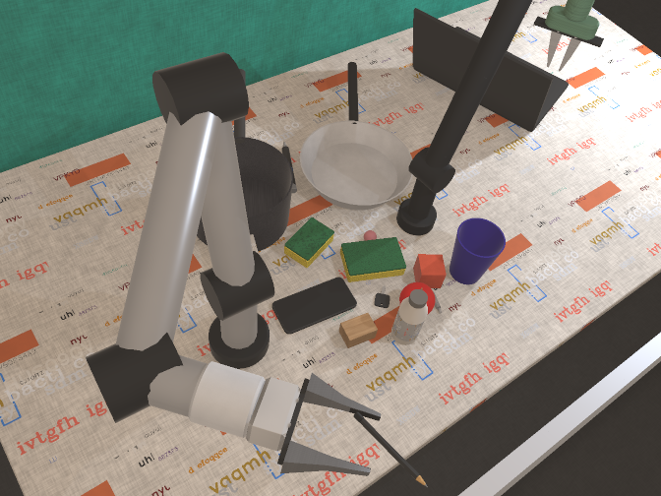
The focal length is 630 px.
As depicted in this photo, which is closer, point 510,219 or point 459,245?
point 459,245

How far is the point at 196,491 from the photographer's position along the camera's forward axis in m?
0.953

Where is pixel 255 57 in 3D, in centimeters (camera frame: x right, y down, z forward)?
(-17.4, -44.1, 147.6)

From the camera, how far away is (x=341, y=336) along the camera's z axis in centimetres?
112.5

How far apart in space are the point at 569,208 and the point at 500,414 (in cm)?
81.1

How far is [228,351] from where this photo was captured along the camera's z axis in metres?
1.052

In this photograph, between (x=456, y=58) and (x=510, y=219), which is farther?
(x=456, y=58)

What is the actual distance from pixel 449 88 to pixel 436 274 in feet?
1.958

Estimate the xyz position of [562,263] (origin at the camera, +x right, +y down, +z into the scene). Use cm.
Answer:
(47.2, 3.1, 127.4)

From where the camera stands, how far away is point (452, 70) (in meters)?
1.484

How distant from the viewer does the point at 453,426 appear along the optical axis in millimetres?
1879

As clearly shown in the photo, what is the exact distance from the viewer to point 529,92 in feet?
4.491

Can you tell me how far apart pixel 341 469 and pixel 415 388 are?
44.5cm

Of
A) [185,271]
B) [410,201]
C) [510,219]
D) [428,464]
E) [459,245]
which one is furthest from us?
[428,464]

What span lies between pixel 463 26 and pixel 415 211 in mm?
745

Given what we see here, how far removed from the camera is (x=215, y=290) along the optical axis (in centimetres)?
90.2

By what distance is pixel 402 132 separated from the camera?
145.1cm
